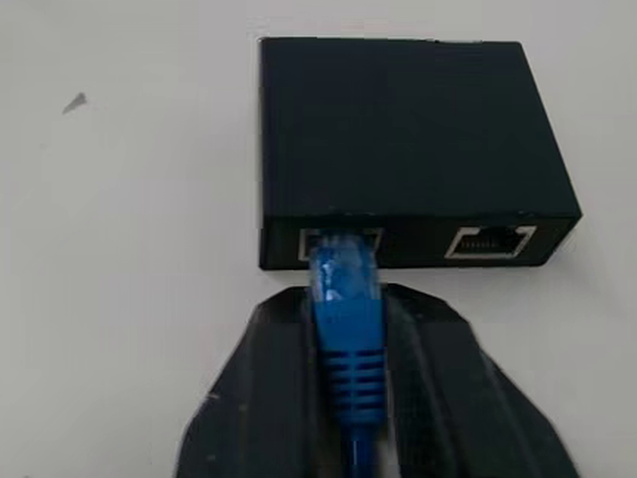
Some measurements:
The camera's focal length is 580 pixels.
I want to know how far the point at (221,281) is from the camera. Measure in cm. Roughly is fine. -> Around 11 cm
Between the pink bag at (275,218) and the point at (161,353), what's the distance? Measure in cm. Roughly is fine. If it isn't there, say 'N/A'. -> N/A
